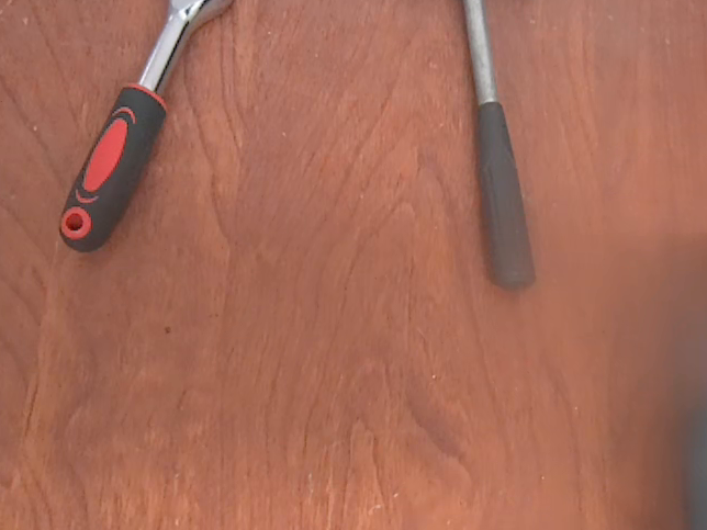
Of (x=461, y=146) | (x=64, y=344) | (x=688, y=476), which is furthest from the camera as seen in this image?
(x=461, y=146)

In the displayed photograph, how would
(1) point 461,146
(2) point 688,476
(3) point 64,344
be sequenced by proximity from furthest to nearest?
(1) point 461,146, (3) point 64,344, (2) point 688,476

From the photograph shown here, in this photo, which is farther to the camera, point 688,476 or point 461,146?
point 461,146

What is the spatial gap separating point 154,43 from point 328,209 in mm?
107

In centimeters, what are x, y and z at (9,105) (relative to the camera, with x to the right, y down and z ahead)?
(-13.6, -5.8, 36.1)

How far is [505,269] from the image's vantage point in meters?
0.31

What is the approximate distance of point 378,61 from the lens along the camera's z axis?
368 millimetres

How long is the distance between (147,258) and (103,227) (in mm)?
19

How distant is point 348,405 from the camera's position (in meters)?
0.30

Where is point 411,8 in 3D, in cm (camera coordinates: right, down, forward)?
(3.2, -11.4, 38.1)

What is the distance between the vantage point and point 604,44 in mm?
372

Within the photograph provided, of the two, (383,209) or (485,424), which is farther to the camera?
(383,209)

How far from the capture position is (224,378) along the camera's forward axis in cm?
30.9

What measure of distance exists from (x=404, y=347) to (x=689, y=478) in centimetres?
13.1

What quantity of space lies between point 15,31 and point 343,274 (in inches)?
6.82

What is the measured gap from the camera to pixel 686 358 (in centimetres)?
30.4

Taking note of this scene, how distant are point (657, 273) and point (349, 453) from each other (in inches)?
6.19

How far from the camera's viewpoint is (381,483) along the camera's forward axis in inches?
11.37

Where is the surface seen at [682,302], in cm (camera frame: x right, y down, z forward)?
(15.0, 1.5, 31.5)

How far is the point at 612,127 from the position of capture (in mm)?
352

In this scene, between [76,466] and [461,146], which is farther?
[461,146]

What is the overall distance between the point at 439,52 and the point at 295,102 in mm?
72

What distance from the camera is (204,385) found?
0.31 m
